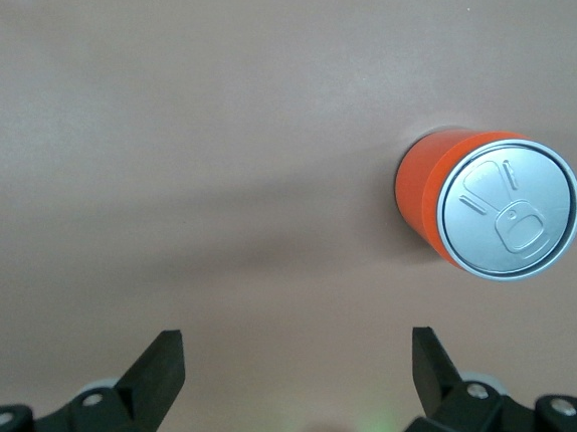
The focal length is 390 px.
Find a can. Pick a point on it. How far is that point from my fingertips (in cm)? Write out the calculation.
Where the fingertips would meet: at (298, 334), depth ≈ 16.4 cm
Can: at (493, 198), depth ≈ 43.5 cm
Forward = object depth - fingertip depth = 43.5 - 16.4 = 27.1 cm
Right of the fingertips ≈ 20.0 cm
Down from the fingertips ≈ -5.3 cm
Total distance = √(forward² + right² + down²) = √(27.1² + 20.0² + (-5.3)²) = 34.1 cm
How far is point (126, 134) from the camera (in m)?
0.62
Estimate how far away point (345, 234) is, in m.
0.65
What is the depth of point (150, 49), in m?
0.60
